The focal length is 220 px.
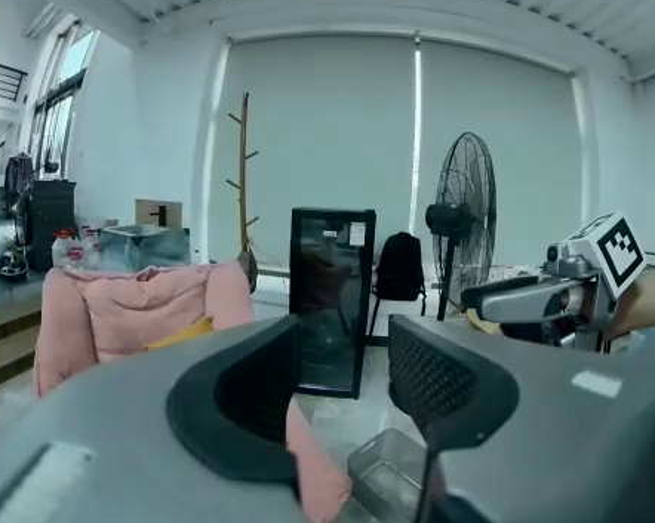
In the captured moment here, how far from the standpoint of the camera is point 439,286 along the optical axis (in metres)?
1.61

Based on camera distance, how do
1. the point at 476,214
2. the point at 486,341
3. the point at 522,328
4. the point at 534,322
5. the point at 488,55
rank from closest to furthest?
the point at 486,341 < the point at 534,322 < the point at 522,328 < the point at 476,214 < the point at 488,55

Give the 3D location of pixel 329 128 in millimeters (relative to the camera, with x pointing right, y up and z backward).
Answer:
(8, 1008, -1494)

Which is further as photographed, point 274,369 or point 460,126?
point 460,126

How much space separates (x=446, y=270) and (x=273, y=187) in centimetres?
136.1

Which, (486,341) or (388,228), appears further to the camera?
(388,228)

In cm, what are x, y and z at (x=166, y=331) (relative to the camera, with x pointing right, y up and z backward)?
(-47.8, -22.8, -60.8)

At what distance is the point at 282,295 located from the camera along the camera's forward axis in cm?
171.2

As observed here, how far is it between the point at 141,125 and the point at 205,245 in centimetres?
129.4

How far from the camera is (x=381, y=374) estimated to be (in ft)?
4.65

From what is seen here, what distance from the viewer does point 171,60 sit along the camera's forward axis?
1282mm

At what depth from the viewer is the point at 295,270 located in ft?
3.45

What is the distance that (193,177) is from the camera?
61.28 inches

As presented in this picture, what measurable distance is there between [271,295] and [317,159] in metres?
1.10

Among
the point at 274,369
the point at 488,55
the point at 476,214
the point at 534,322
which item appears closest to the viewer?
the point at 274,369

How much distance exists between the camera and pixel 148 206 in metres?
1.63

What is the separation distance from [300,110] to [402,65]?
0.93m

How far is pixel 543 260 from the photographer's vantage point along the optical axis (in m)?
1.54

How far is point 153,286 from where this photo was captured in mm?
596

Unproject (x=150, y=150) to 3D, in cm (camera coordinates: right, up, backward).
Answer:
(-159.2, 88.9, -152.5)

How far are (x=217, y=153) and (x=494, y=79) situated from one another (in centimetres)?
252.2

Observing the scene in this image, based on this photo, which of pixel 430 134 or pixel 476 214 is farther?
pixel 430 134

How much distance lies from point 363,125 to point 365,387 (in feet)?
5.92
